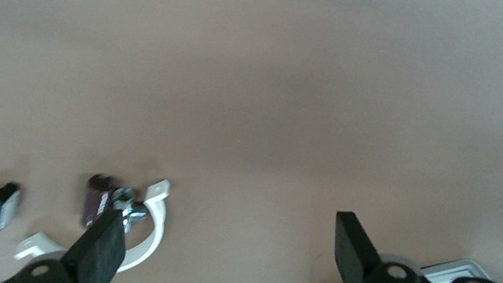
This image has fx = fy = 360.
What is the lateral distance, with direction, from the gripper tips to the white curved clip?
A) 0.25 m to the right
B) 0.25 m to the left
B) 0.25 m to the left
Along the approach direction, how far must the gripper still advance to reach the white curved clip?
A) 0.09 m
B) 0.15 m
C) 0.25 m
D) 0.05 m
C) 0.25 m
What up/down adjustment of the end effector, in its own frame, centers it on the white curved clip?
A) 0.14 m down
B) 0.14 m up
A) 0.14 m down
